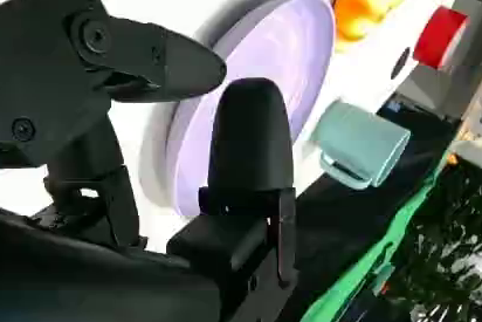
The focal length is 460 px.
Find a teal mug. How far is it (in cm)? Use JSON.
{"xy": [358, 143], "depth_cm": 54.0}
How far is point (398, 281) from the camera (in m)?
4.275
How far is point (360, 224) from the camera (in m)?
1.039
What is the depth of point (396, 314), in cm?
328.0
